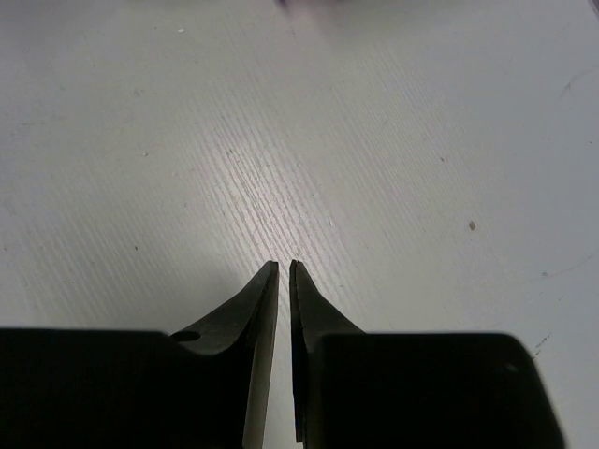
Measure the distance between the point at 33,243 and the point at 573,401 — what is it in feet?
1.29

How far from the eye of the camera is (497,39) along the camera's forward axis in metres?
0.30

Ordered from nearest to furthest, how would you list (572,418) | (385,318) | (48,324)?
(48,324)
(385,318)
(572,418)

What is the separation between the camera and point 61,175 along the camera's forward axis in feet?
0.73

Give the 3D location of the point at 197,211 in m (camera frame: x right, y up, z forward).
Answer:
(-0.066, 0.012, 0.236)

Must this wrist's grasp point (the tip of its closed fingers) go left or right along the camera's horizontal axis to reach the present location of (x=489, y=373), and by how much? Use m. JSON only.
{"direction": "right", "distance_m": 0.024}

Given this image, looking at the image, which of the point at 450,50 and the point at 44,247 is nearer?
the point at 44,247

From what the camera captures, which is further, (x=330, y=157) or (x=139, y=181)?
(x=330, y=157)

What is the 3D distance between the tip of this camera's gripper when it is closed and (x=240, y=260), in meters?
0.09

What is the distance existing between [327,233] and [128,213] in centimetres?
12.8

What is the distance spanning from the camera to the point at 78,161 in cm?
22.4

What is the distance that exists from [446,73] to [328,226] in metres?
0.16

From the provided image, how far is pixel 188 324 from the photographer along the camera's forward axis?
227mm

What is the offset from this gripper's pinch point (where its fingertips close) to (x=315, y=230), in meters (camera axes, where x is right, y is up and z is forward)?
(0.017, 0.016, 0.102)

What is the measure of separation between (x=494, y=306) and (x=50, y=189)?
31.4 centimetres

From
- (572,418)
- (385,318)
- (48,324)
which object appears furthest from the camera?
(572,418)

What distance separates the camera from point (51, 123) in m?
0.22

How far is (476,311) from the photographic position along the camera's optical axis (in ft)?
0.89

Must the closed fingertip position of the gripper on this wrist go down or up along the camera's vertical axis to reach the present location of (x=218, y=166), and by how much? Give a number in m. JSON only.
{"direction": "up", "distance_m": 0.059}

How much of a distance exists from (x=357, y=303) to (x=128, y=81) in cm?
21.1

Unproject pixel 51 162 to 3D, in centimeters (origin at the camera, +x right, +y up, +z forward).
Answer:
(-15.1, 4.1, 22.1)

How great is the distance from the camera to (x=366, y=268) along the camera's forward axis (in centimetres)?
25.6

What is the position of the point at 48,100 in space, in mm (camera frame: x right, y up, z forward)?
(-156, 80, 225)

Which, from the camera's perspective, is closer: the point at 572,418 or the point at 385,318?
the point at 385,318

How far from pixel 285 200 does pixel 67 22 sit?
0.592 feet

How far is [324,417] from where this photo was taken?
31mm

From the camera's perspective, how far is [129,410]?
3.0 centimetres
